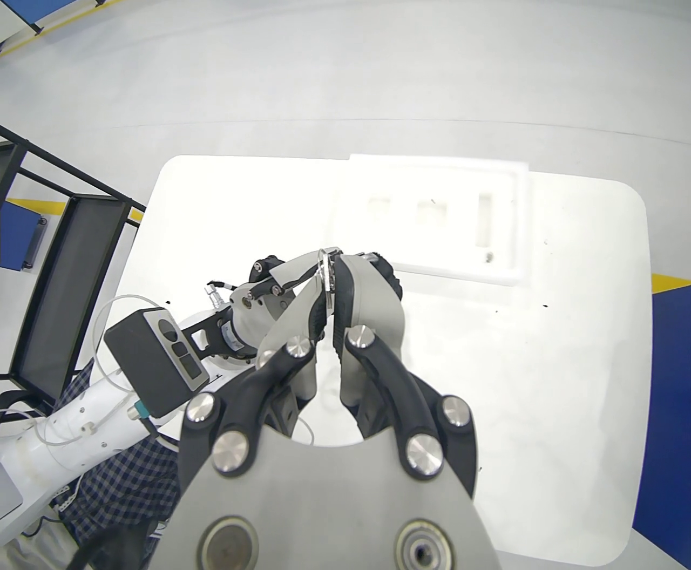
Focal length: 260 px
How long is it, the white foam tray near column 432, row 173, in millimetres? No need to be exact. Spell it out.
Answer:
Three hundred five millimetres
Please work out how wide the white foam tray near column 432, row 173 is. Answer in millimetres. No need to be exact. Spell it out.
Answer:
Two hundred ten millimetres
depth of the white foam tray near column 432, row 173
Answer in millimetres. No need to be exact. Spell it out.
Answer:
Four hundred fifty-one millimetres
